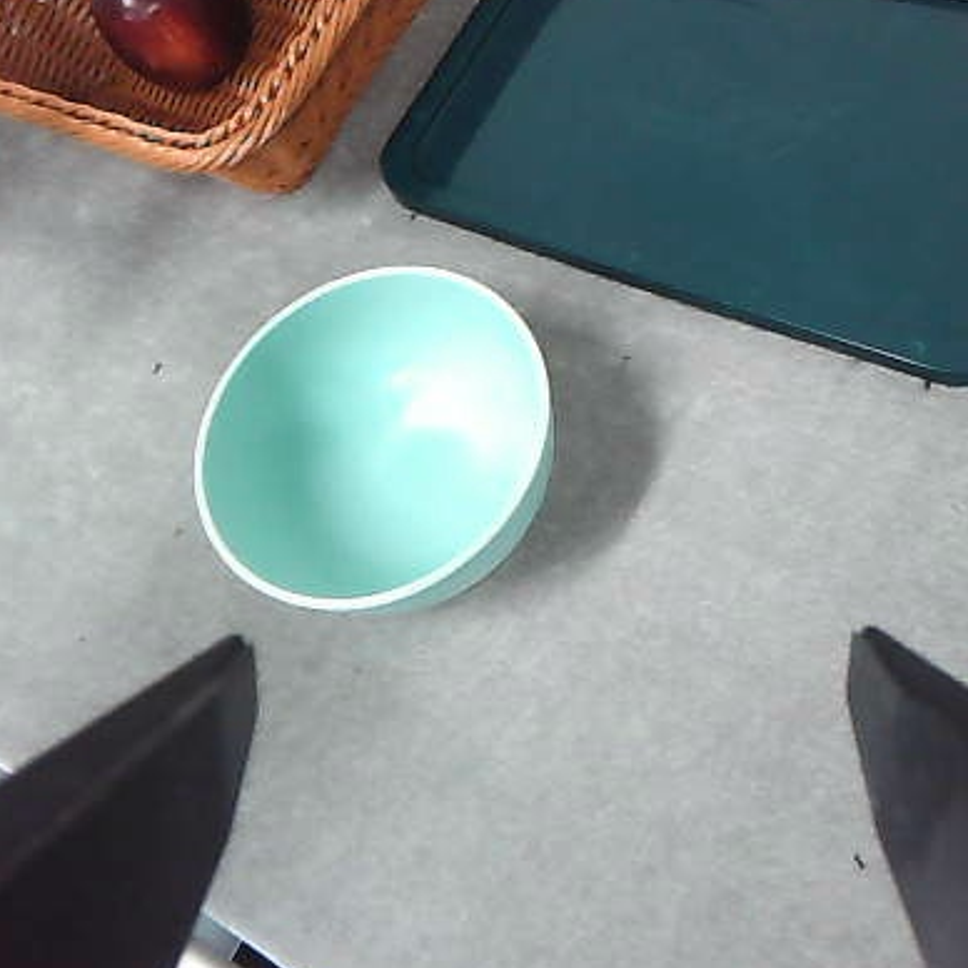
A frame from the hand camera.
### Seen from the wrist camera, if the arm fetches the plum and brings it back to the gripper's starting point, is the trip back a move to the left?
no

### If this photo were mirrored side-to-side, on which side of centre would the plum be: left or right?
right

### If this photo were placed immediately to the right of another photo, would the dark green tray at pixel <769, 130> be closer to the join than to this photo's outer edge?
no

